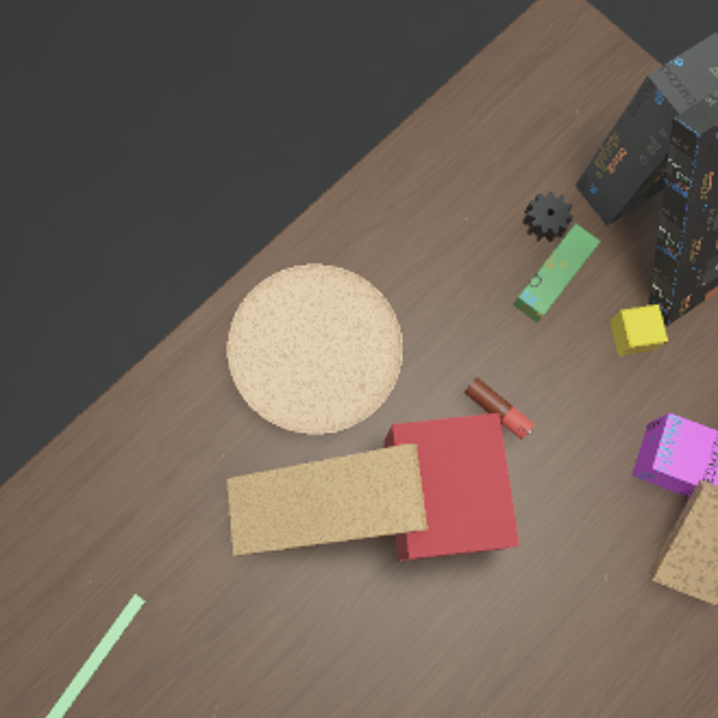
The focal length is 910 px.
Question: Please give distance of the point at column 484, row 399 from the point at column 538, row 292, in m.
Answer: 0.11

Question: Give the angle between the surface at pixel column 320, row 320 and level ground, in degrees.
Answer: 0

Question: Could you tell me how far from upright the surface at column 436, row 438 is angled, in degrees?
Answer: 90

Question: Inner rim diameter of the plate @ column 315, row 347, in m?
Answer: 0.15

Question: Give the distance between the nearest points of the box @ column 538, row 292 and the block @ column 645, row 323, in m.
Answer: 0.05

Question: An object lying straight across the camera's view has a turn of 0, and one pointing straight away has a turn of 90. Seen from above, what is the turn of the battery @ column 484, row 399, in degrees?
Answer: 40

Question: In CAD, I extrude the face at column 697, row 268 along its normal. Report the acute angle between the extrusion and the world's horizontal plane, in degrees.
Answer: 24

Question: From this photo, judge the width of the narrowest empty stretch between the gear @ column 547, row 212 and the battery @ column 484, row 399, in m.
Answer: 0.15

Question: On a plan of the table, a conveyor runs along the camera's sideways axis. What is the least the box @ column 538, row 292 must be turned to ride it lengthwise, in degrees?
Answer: 52

